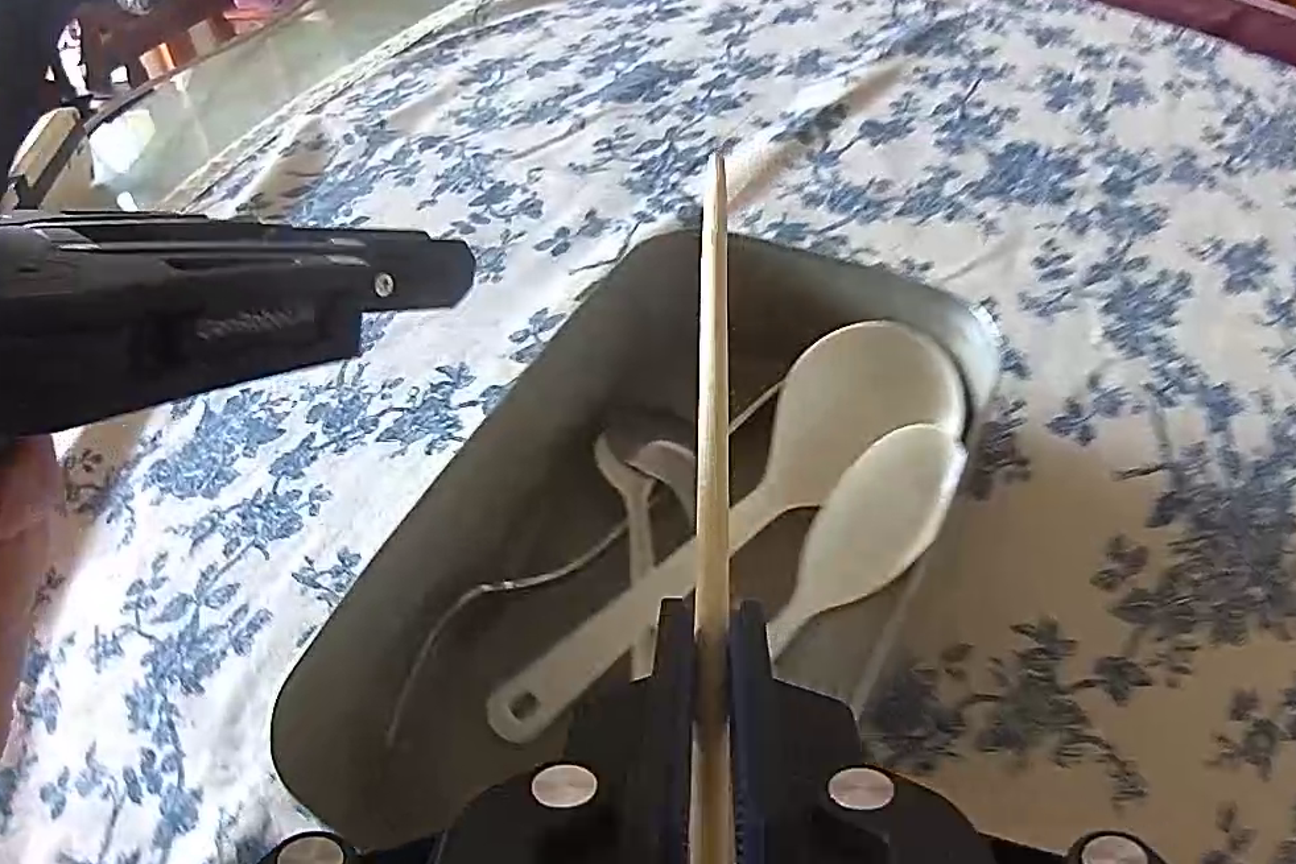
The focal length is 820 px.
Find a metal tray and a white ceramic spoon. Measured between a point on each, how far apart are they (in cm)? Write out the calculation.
Metal tray: pixel (519, 499), depth ≈ 22.9 cm
White ceramic spoon: pixel (886, 512), depth ≈ 22.7 cm
Gap in the image plane ≈ 10.5 cm
Depth gap = 22.9 - 22.7 = 0.2 cm
Straight-line distance = sqrt(gap in the image plane^2 + depth gap^2) = sqrt(10.5^2 + 0.2^2) = 10.5 cm
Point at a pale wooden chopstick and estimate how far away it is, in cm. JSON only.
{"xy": [710, 833], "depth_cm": 10.9}
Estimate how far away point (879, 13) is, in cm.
49.4
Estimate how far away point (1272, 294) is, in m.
0.295
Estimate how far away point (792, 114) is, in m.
0.407
